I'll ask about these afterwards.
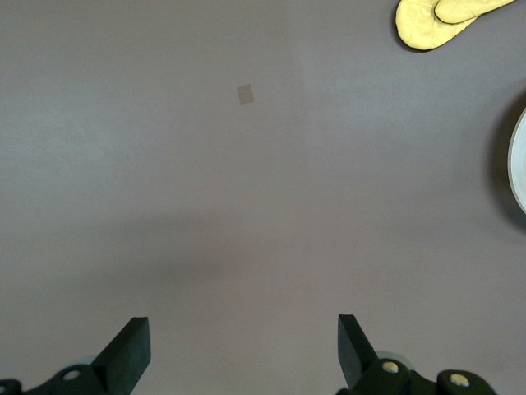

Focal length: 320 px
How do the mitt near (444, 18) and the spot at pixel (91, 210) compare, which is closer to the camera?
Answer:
the mitt near (444, 18)
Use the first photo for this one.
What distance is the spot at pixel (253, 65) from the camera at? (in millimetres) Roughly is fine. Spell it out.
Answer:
five hundred thirty-six millimetres
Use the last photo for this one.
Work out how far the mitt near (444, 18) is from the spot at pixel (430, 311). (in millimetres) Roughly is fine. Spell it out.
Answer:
five hundred nine millimetres
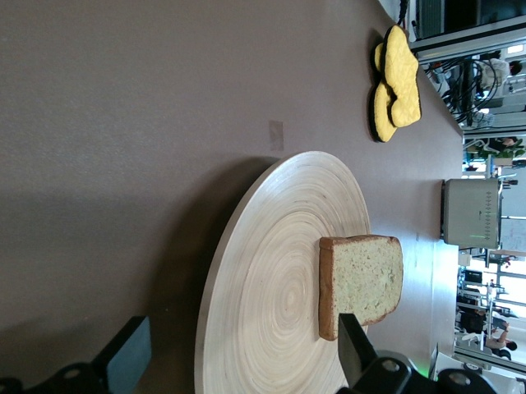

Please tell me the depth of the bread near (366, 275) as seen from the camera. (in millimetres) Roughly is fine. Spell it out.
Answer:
three hundred eighty-eight millimetres
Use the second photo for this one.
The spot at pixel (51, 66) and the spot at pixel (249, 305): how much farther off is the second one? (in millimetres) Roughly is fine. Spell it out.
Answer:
one hundred eight millimetres
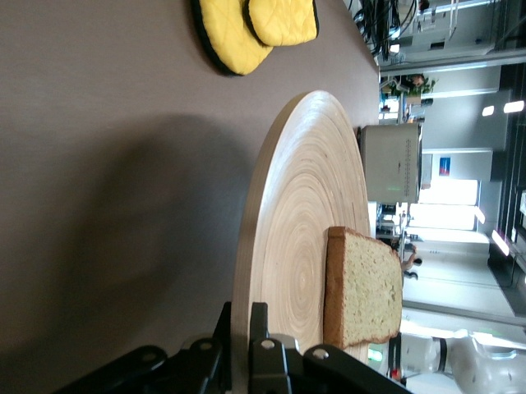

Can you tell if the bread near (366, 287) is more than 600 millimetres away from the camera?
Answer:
no
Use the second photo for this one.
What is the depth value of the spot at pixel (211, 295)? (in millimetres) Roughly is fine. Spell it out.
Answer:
one hundred ninety-three millimetres
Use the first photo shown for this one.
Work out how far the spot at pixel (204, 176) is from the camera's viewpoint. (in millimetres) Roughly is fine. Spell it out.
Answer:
five hundred sixty-four millimetres
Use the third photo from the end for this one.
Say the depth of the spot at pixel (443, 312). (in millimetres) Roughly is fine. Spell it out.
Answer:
five hundred ninety-eight millimetres
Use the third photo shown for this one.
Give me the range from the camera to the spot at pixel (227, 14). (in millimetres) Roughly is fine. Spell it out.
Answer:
two hundred forty-nine millimetres
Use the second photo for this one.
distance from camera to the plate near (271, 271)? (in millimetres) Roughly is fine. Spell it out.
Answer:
two hundred ninety-six millimetres
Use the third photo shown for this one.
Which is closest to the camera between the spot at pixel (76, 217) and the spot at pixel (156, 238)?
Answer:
the spot at pixel (76, 217)
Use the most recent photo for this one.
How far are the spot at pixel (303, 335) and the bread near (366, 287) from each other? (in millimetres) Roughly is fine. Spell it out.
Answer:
one hundred four millimetres
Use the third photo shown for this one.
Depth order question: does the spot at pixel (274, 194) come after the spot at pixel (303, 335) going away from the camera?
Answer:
no
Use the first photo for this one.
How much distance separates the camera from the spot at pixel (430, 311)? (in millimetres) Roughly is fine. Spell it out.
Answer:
five hundred ninety-eight millimetres
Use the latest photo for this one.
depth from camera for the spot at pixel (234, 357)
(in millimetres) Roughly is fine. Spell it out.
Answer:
one hundred twenty-six millimetres
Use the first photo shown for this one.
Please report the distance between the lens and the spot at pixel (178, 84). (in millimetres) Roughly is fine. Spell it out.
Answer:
five hundred forty-two millimetres
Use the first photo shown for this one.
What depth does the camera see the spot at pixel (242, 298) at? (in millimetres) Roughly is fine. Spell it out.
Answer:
five hundred ninety-eight millimetres
